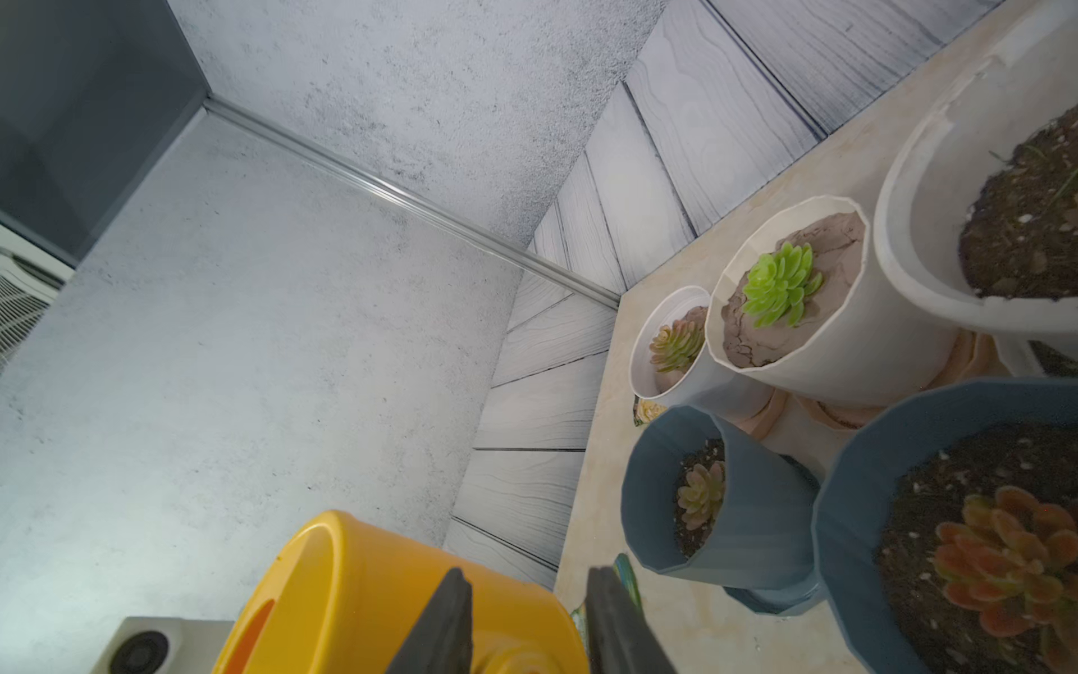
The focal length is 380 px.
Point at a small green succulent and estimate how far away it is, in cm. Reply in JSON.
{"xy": [780, 284], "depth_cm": 28.4}
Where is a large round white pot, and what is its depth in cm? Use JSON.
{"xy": [952, 167], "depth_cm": 19.7}
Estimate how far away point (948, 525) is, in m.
0.177
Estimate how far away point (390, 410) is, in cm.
76.2
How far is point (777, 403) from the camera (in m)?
0.383
